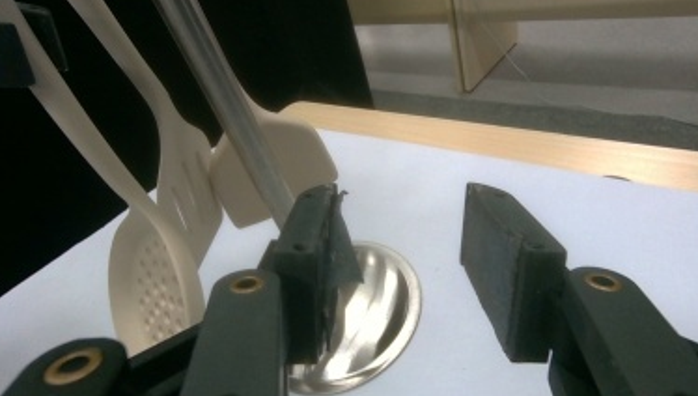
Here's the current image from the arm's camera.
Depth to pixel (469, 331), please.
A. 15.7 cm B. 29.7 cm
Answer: B
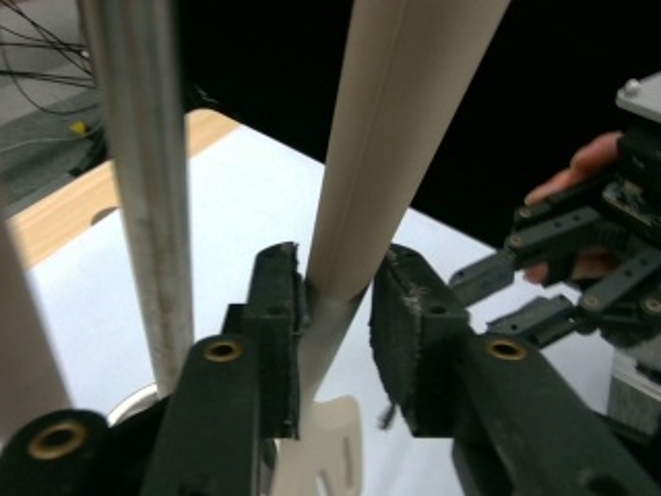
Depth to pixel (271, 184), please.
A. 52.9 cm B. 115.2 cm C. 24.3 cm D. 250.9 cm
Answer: A
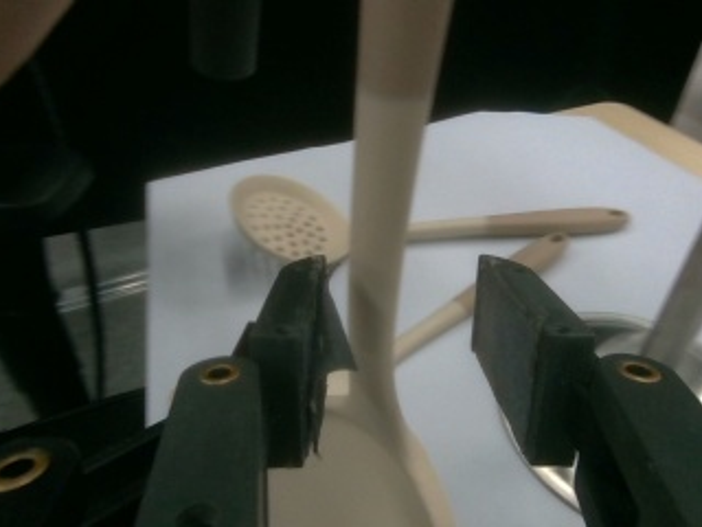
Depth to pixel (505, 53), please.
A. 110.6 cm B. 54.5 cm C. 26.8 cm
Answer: A
